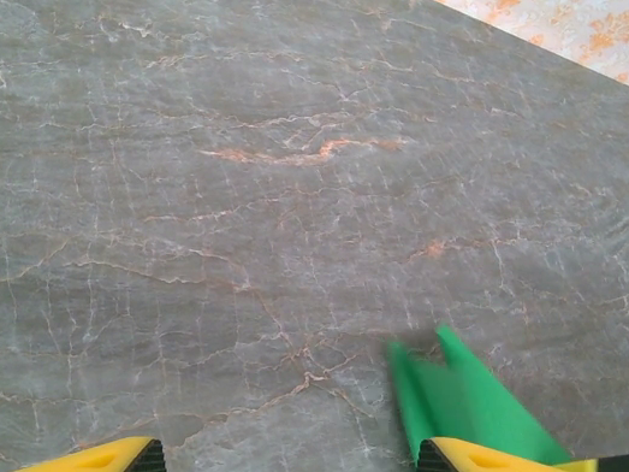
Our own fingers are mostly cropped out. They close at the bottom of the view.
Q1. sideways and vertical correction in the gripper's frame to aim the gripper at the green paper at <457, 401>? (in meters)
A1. You'd move 0.106 m right and 0.126 m down.

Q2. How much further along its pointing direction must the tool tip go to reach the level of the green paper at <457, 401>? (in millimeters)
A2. Close to 171 mm.

